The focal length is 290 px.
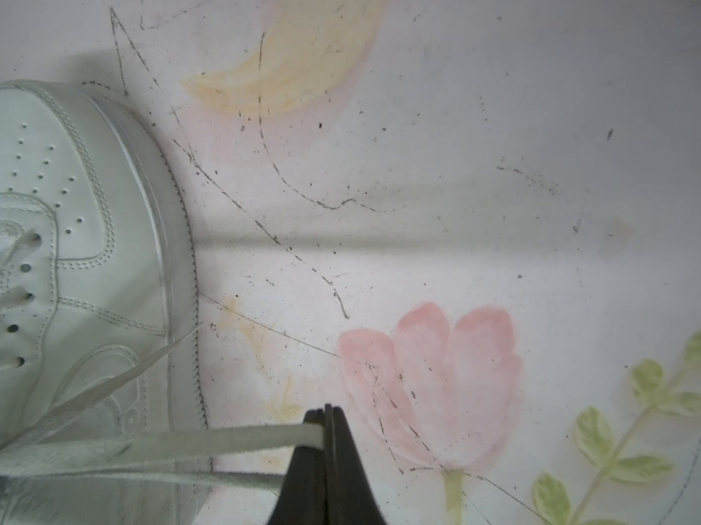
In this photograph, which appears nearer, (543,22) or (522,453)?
(543,22)

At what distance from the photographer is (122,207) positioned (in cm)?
14.6

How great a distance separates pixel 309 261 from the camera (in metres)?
0.180

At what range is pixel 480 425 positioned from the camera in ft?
0.608

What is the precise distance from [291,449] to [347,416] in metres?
0.047

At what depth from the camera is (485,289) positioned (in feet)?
0.572

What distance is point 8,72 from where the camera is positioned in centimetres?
17.9

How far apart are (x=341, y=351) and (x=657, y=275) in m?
0.169

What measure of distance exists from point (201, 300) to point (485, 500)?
213 millimetres

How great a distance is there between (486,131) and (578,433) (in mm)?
165

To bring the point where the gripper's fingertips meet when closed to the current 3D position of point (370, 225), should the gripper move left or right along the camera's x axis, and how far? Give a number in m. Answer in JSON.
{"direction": "right", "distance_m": 0.020}

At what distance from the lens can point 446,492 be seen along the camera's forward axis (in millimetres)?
193

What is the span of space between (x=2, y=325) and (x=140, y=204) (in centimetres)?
7.7

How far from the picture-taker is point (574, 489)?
0.186 m

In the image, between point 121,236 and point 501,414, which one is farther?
point 501,414

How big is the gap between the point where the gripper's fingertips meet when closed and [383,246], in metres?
0.102

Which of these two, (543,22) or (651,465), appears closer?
(543,22)

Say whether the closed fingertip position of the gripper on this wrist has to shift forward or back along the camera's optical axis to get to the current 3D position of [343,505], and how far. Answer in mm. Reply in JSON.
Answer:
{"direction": "back", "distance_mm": 36}

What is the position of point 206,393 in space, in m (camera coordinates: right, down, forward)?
(-0.102, 0.086, 0.198)

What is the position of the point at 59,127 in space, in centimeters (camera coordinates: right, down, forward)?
(-14.8, -6.4, 13.4)

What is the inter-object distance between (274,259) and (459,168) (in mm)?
117

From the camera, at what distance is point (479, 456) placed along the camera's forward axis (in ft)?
0.617

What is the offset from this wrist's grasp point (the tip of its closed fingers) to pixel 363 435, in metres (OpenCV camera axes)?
(0.017, 0.055, 0.097)

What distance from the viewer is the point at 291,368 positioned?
19.1 centimetres

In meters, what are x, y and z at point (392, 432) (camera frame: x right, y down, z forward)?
(0.025, 0.100, 0.191)
